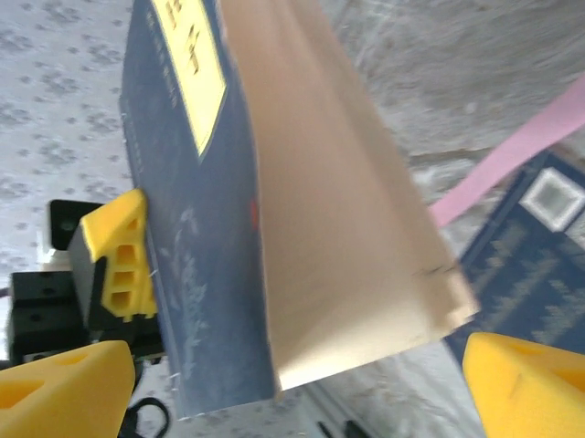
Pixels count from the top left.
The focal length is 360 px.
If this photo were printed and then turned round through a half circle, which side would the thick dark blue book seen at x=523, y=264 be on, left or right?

left

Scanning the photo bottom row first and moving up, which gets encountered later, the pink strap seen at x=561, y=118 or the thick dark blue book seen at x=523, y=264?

the pink strap

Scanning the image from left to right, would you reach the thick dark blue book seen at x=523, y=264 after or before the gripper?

after

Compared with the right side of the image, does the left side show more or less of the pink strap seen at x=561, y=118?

less

